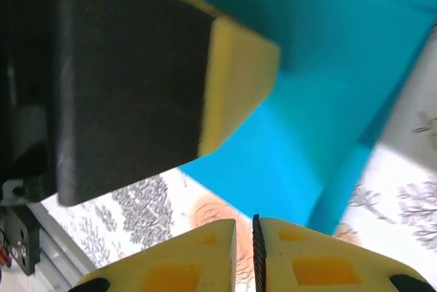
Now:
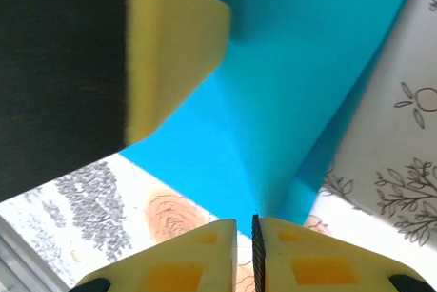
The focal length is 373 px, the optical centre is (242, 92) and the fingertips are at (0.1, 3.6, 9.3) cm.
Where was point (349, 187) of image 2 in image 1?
[376, 199]
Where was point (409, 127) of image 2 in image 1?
[426, 149]
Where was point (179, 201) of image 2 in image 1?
[224, 209]
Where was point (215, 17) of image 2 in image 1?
[269, 58]
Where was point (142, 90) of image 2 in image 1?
[213, 114]
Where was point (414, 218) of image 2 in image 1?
[431, 227]
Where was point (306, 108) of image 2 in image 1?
[339, 131]
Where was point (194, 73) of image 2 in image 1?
[250, 102]
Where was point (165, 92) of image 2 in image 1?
[228, 116]
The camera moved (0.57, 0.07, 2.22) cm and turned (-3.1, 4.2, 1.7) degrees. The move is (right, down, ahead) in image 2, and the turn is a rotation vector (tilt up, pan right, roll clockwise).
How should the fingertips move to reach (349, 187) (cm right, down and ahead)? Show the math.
Same point in image 1: (376, 199)
Lens distortion: small
With the camera's turn undone = (376, 199) rotated by (3.1, -4.2, -1.7) degrees = (347, 172)
Disparity in y = 172 - 187 = -15 px
Pixels from centre = 172 - 92 = 80 px
Depth = (focal length * move down - pixels from centre * move ahead) / disparity = (373 * 0.07 - 80 * 2.22) / (-15) = (26.11 - 177.6) / (-15) = -151.49 / (-15) = 10.1 cm
Right of the camera = (x - centre x) * depth / focal length = (349 - 242) * 10.1 / 373 = 2.9 cm
Down from the camera = (y - centre y) * depth / focal length = (187 - 92) * 10.1 / 373 = 2.6 cm
Offset = (right, down, depth) - fingertips = (2.9, 2.6, 10.1) - (0.1, 3.6, 9.3) = (2.8, -1.0, 0.8) cm
Between the fingers? maybe
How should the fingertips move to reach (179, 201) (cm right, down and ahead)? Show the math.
Same point in image 1: (224, 209)
Lens distortion: small
With the camera's turn undone = (224, 209) rotated by (3.1, -4.2, -1.7) degrees = (200, 189)
Disparity in x = 200 - 179 = 21 px
Pixels from centre = 200 - 242 = -42 px
Depth = (focal length * move right - pixels from centre * move ahead) / disparity = (373 * 0.57 - (-42) * 2.22) / 21 = (212.61 - (-93.24)) / 21 = 305.85 / 21 = 14.6 cm
Right of the camera = (x - centre x) * depth / focal length = (179 - 242) * 14.6 / 373 = -2.5 cm
Down from the camera = (y - centre y) * depth / focal length = (201 - 92) * 14.6 / 373 = 4.3 cm
Offset = (right, down, depth) - fingertips = (-2.5, 4.3, 14.6) - (0.1, 3.6, 9.3) = (-2.6, 0.7, 5.3) cm
Between the fingers? no
